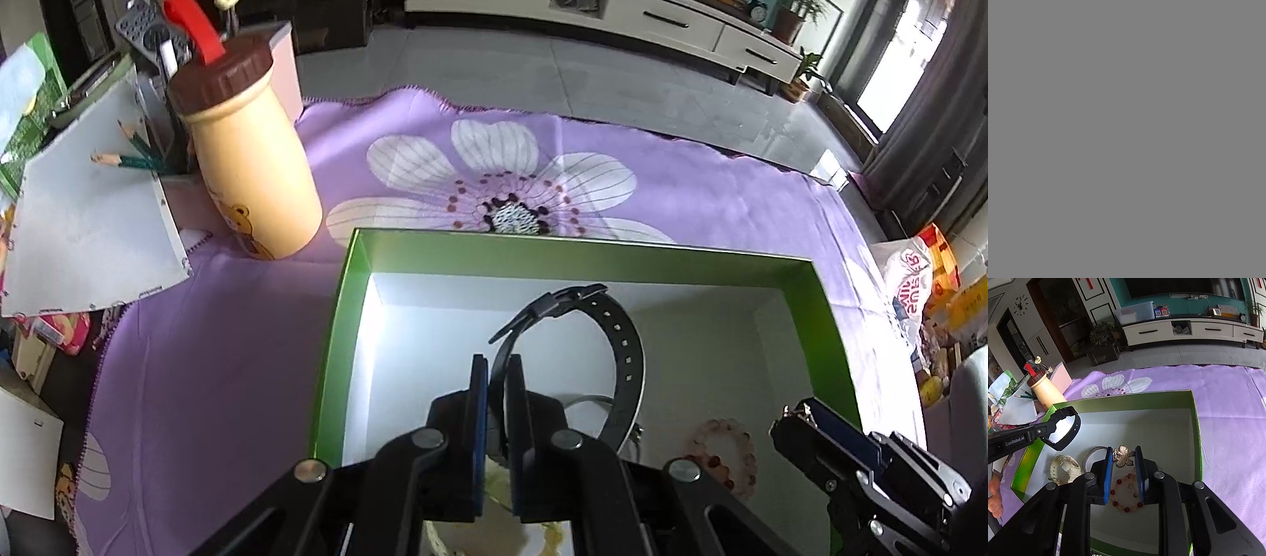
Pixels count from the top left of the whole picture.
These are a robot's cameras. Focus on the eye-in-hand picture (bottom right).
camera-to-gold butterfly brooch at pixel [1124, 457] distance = 12.4 cm.
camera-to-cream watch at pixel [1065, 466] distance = 18.5 cm.
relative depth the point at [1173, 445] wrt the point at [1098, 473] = 11.2 cm.
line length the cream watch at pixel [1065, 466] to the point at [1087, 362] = 203.4 cm.
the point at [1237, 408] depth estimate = 19.4 cm.
